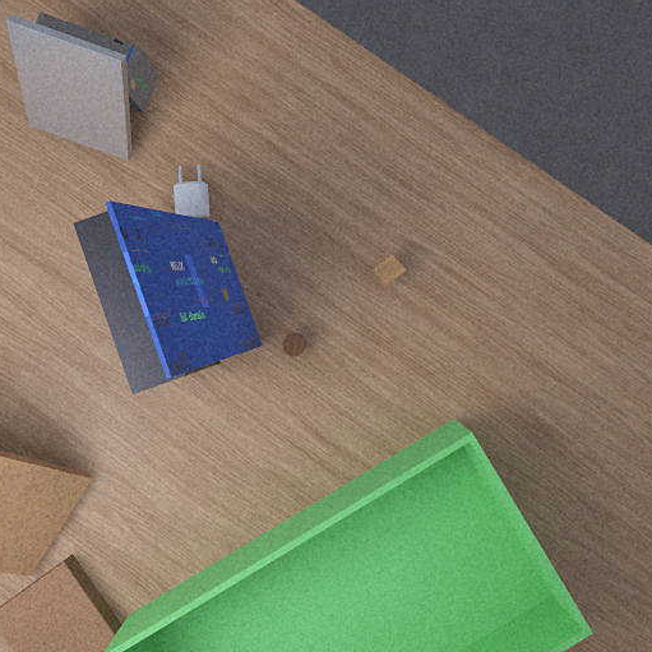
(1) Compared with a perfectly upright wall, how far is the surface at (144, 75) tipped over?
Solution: about 0°
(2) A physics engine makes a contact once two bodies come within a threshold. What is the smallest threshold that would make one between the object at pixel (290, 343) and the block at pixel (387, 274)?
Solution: about 0.095 m
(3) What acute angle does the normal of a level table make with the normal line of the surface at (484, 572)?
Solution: about 0°
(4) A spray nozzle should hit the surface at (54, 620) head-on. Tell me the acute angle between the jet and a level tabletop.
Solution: about 90°
